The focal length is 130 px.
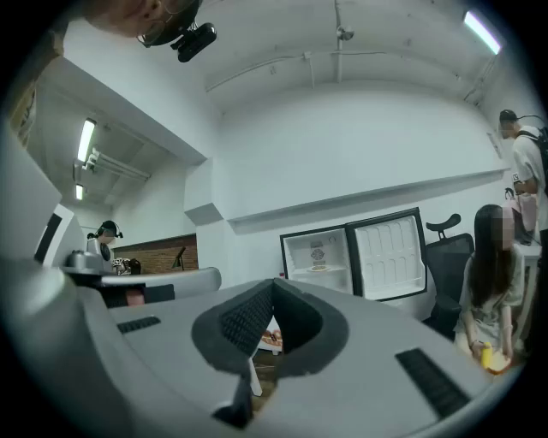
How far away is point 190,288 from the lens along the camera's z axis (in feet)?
0.271

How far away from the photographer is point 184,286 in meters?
0.078

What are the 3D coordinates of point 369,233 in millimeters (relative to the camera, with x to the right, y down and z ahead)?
(484, 82, 571)

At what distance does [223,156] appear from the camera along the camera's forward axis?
1.346m

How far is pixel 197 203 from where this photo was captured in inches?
43.79

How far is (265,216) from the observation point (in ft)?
4.116

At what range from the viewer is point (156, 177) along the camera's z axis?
1.891m

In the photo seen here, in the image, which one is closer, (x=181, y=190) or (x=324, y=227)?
(x=324, y=227)

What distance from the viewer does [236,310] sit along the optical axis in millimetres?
63

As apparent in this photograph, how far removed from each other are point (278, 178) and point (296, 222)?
0.429m

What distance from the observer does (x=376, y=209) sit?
37.85 inches

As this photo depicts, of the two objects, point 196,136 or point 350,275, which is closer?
point 350,275

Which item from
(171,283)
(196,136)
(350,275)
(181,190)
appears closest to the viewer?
(171,283)

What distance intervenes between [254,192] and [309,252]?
69.9 cm

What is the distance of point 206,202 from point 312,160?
3.289 feet

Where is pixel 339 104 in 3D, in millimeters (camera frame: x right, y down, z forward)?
(720, -1249, 1074)

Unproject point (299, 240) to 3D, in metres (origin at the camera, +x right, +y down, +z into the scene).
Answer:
(0.188, 0.181, 0.966)

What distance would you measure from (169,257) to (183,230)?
0.641 metres

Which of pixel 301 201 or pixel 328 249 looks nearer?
pixel 328 249

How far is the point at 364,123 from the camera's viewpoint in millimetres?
968

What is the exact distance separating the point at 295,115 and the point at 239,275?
1.775 meters

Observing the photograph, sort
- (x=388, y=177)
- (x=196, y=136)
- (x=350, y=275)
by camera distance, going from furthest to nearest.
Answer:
(x=196, y=136)
(x=388, y=177)
(x=350, y=275)

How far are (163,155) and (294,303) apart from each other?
3177mm
